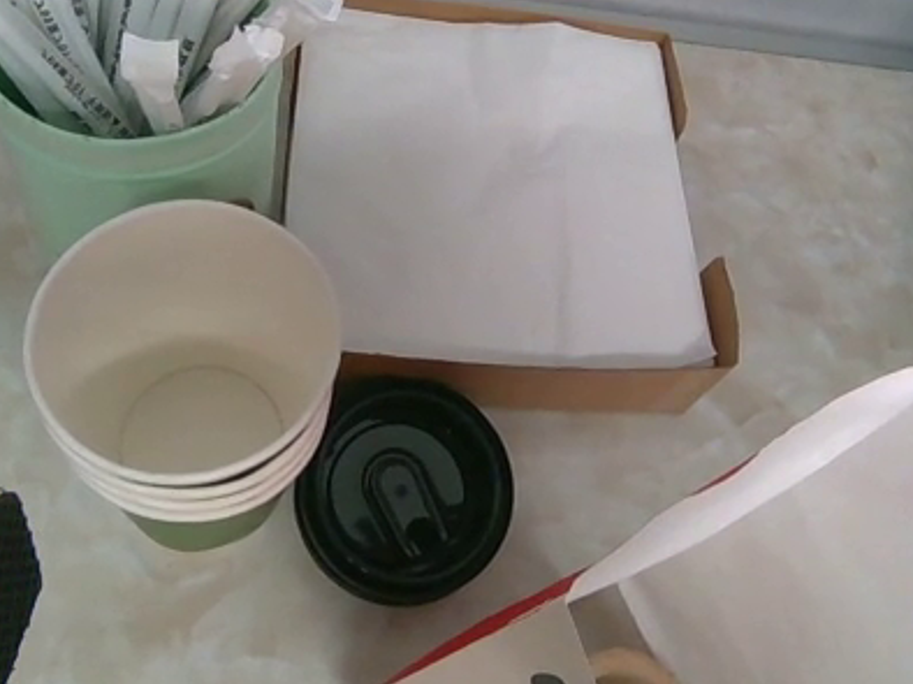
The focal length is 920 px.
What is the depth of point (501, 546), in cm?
40.5
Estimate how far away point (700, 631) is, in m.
0.312
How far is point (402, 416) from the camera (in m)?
0.397
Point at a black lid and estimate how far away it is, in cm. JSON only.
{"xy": [404, 501], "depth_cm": 38.5}
